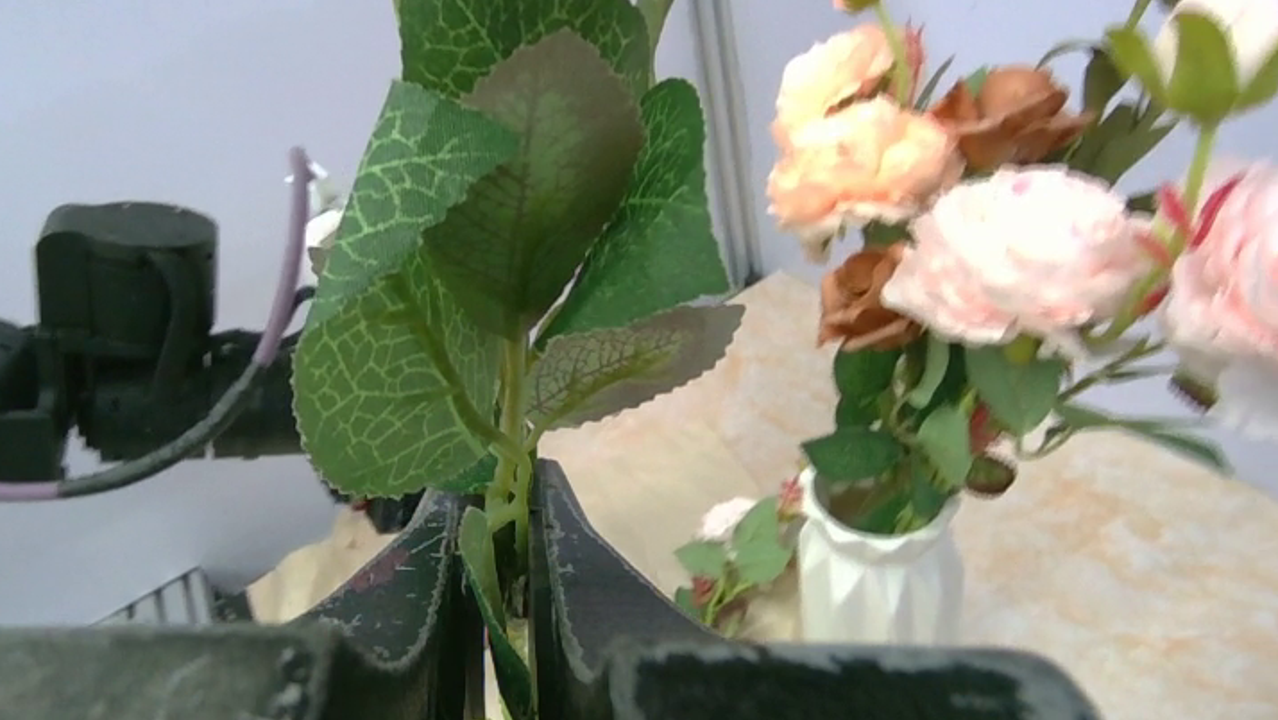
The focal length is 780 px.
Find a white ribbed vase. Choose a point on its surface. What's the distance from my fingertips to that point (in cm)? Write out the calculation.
Where the fingertips would meet: pixel (507, 477), depth ≈ 14.9 cm
White ribbed vase: pixel (877, 581), depth ≈ 36.2 cm
Forward = object depth - fingertip depth = 36.2 - 14.9 = 21.3 cm
Right of the fingertips ≈ 16.8 cm
Down from the fingertips ≈ 7.8 cm
Total distance = √(forward² + right² + down²) = √(21.3² + 16.8² + 7.8²) = 28.2 cm
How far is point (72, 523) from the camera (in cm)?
72.9
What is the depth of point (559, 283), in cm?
10.2
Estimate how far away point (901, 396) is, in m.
0.316
